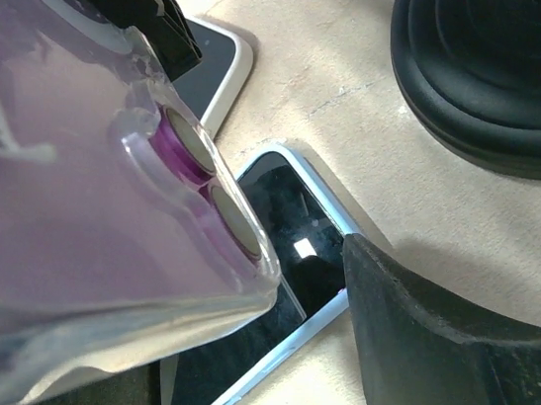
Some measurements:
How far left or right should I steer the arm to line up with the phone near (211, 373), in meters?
Left 0.025 meters.
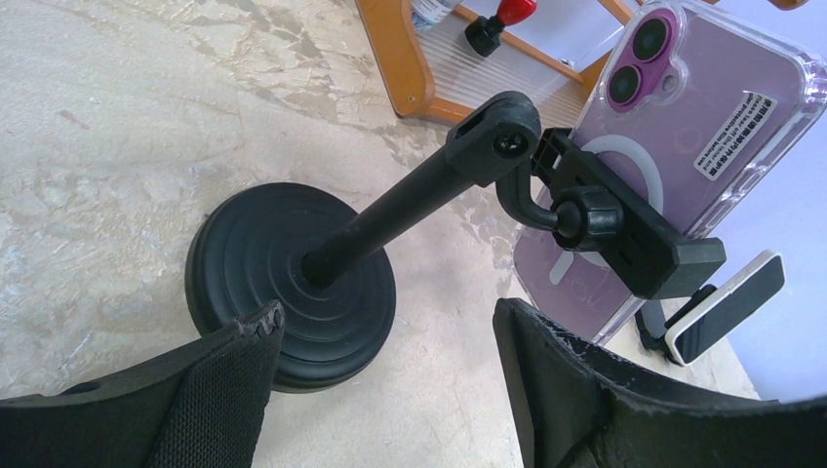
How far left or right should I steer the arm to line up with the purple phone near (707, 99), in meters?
Right 0.103 meters.
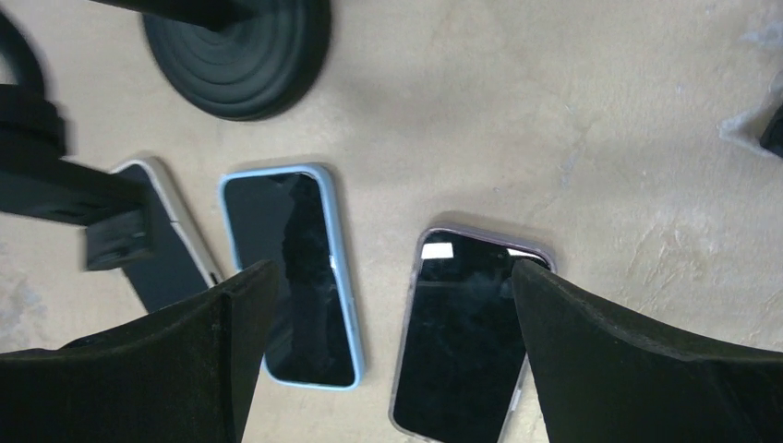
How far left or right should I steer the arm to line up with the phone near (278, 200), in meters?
Left 0.070 meters.
